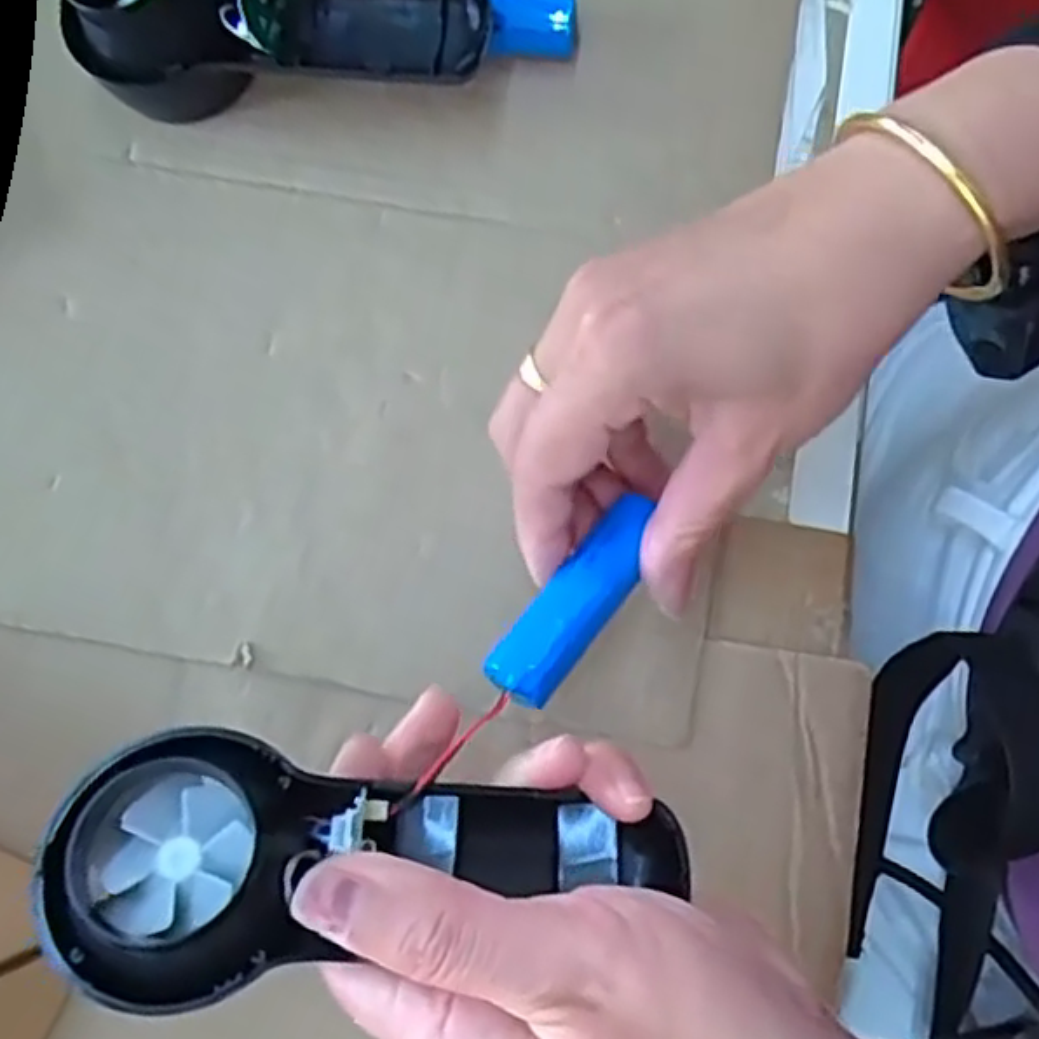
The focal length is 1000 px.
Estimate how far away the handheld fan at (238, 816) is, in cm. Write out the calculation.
Endpoints: (41, 949), (666, 807)
Actual span ~ 15.8 cm
Span in the image = sqrt((666 - 41)**2 + (949 - 807)**2) = 641 px
Distance from the camera = focal length * actual span / span in the image = 1000 * 15.8 / 641 = 24.6 cm
